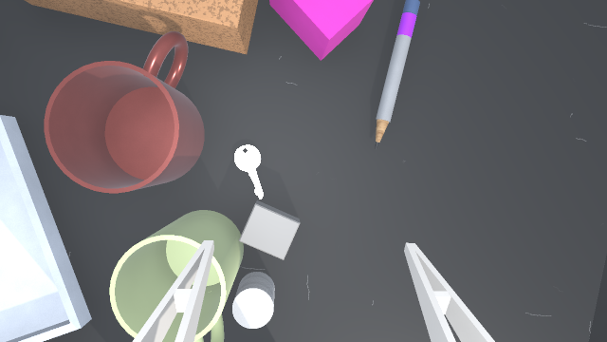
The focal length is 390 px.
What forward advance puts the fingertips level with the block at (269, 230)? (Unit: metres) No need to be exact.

Something like 0.12m.

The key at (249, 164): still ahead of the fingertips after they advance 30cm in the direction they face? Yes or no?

no

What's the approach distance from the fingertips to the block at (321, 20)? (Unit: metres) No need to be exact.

The block at (321, 20) is 0.16m ahead.

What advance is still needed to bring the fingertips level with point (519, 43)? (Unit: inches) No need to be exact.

About 9in.

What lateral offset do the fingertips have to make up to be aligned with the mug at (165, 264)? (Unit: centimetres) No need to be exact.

12cm left, approximately.

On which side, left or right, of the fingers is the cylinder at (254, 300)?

Left, that's it.

